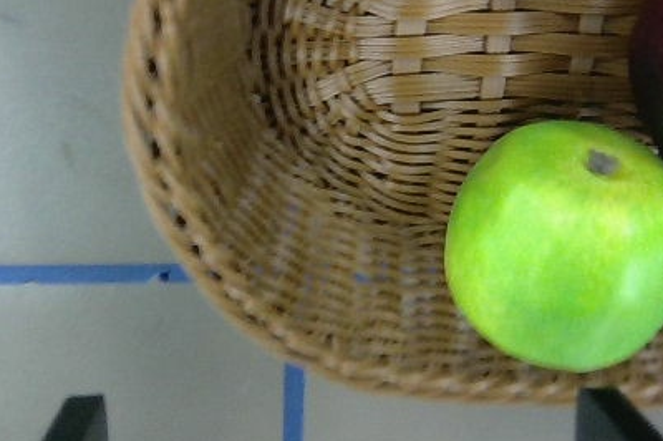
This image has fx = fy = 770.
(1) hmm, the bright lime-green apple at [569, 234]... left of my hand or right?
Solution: right
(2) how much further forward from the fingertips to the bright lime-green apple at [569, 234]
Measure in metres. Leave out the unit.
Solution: 0.085
